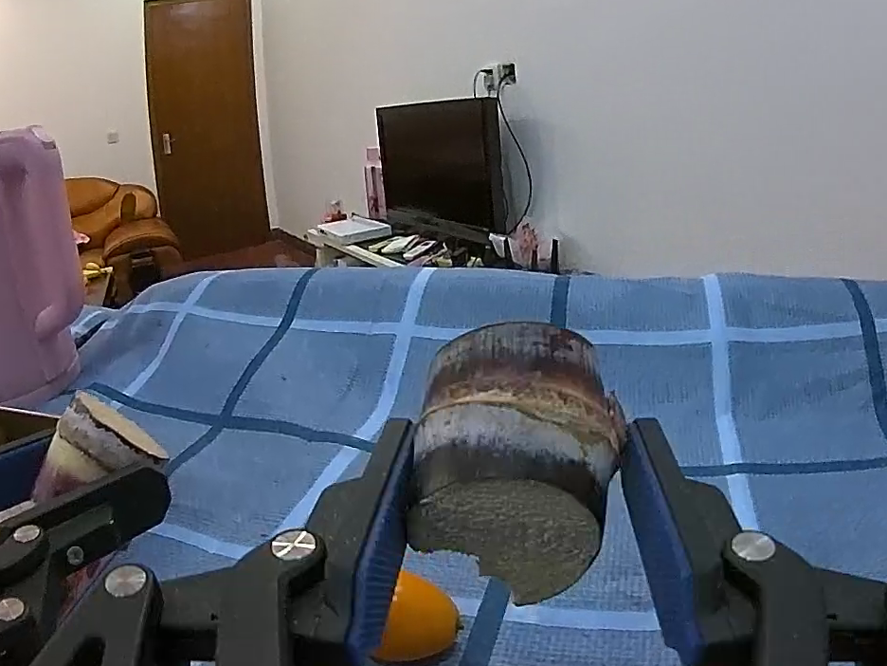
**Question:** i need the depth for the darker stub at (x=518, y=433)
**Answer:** 98 mm

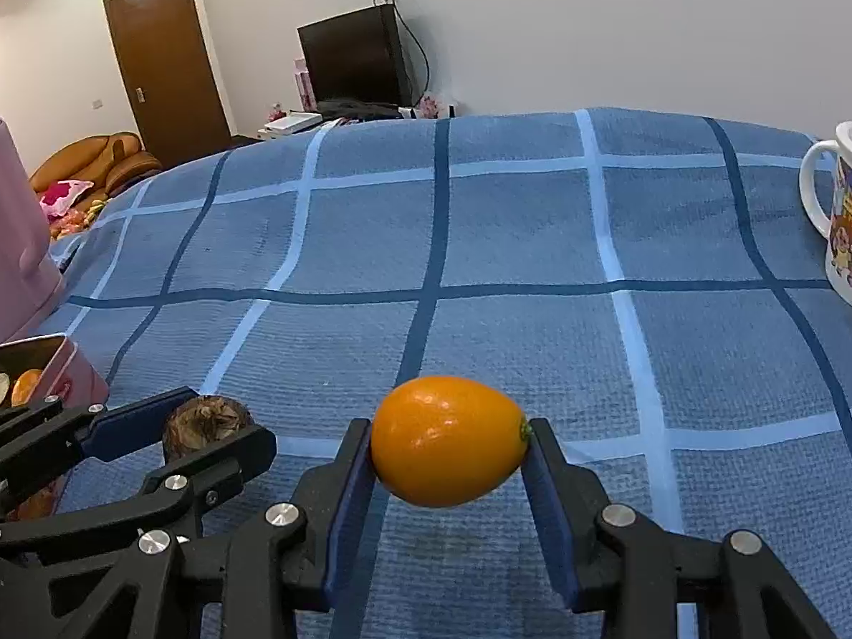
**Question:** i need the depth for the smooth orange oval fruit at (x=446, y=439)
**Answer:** 99 mm

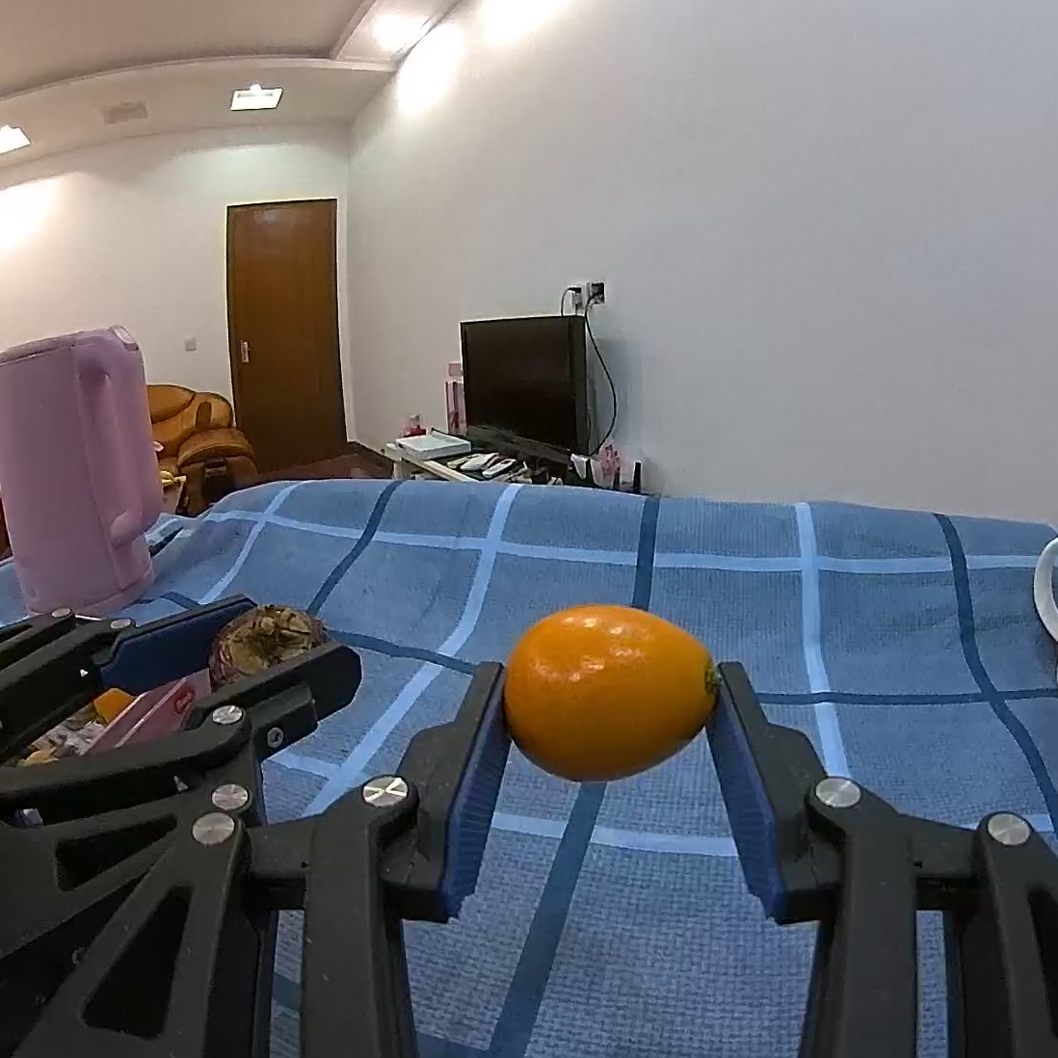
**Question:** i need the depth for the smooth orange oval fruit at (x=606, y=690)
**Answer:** 99 mm

